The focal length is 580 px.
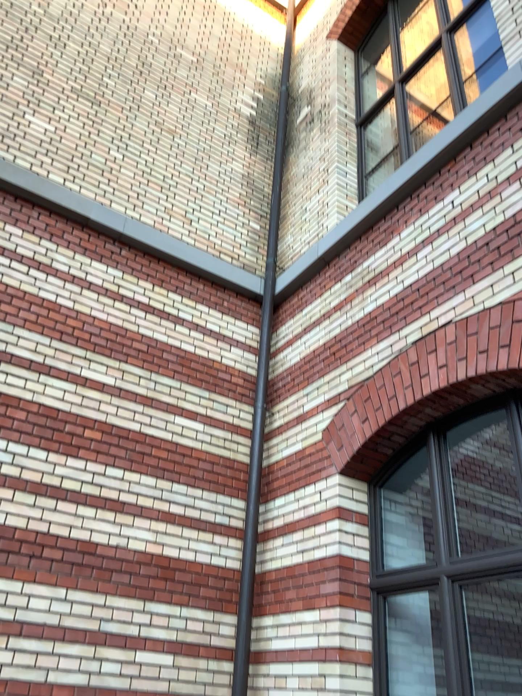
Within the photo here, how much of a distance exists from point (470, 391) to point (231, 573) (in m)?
2.08

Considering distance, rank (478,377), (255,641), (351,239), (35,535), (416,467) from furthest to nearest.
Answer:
(351,239)
(416,467)
(255,641)
(35,535)
(478,377)

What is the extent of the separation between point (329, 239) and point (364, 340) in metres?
1.21

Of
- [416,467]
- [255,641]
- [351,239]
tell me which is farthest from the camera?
[351,239]

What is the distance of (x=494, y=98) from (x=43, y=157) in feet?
11.0

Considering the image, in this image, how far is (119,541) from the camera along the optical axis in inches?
146

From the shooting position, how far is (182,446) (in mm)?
4246

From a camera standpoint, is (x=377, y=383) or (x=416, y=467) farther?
(x=416, y=467)

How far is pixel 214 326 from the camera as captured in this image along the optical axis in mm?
4855

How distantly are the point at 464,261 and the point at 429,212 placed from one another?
58 centimetres

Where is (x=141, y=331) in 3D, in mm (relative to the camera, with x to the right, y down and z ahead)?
(-907, -70, 4434)

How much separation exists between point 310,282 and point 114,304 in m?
1.63

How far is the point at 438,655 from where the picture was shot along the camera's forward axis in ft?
9.42

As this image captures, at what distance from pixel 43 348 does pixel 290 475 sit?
1.94 metres

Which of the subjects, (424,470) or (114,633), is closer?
(114,633)

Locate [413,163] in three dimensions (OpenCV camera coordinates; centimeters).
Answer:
(107, -124, 404)

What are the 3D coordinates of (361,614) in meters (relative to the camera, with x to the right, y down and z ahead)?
(0.58, 1.56, 3.30)

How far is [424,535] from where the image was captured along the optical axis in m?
3.79

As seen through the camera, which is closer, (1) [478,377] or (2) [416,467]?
(1) [478,377]

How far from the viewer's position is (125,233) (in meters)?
4.68

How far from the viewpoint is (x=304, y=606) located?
3.51m

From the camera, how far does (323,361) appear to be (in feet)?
14.1

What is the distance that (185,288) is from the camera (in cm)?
484
